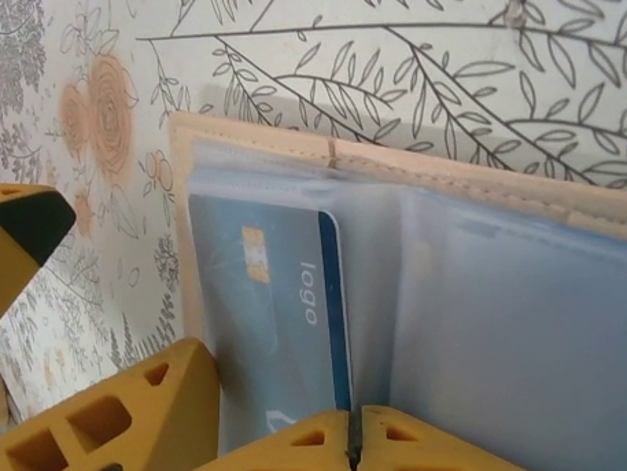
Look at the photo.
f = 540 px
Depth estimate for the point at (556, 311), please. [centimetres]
Close to 6.9 centimetres.

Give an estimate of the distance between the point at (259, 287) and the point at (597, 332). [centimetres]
About 6.5 centimetres.

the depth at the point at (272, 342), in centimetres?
Roughly 11.1 centimetres from the viewpoint.

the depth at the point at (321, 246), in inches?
Approximately 3.7 inches.

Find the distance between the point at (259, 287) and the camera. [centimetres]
Its depth is about 11.1 centimetres.

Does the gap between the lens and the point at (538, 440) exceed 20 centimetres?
No

